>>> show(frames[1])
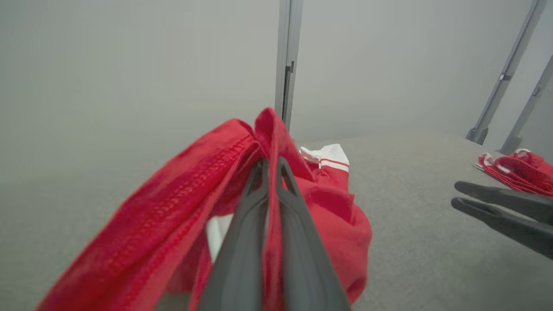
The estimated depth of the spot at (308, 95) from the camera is 73.7 cm.
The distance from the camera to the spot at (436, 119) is 96.7 cm.
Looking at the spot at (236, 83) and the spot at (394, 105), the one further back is the spot at (394, 105).
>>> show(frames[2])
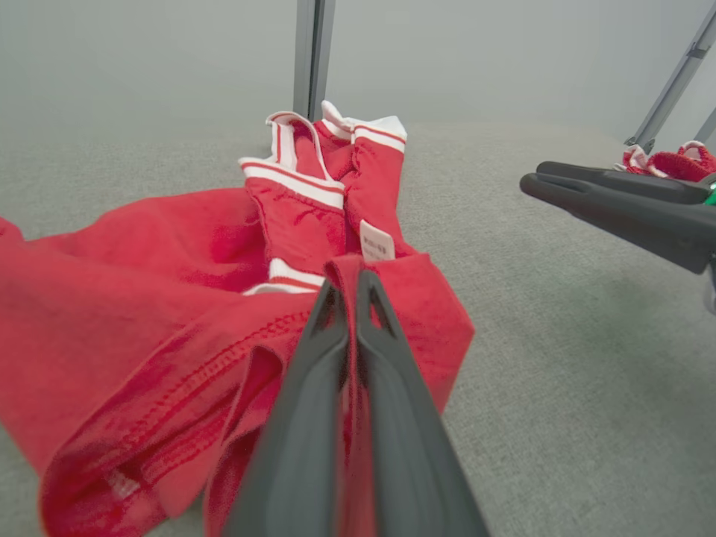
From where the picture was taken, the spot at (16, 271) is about 12.1 cm away.
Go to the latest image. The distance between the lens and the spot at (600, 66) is 86.5 cm.
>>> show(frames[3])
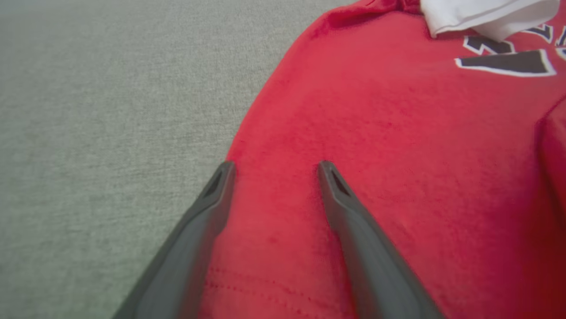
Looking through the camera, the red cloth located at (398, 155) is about 10.2 cm away.
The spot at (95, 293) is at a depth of 7.1 cm.
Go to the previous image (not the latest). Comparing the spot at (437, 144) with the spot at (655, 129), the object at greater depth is the spot at (655, 129).
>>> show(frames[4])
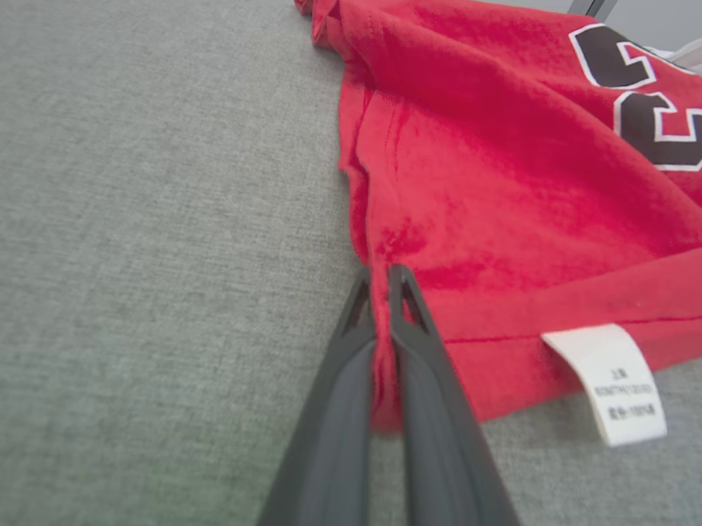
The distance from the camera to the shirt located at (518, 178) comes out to 16.0 cm.
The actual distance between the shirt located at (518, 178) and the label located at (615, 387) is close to 10.1 cm.
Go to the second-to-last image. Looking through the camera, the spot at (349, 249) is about 6.9 cm away.
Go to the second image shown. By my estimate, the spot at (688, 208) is 14.1 cm from the camera.
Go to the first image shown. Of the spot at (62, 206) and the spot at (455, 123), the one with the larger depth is the spot at (455, 123).
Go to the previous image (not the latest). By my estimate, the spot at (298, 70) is 13.6 cm from the camera.
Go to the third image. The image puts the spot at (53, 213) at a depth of 8.5 cm.
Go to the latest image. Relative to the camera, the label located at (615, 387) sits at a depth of 8.7 cm.
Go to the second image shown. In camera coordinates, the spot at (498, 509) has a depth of 14.4 cm.
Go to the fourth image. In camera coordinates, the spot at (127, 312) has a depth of 10.6 cm.
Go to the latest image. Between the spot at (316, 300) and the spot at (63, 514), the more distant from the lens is the spot at (316, 300).
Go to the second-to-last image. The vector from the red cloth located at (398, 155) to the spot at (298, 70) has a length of 7.7 cm.
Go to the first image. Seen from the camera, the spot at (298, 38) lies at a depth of 63.9 cm.
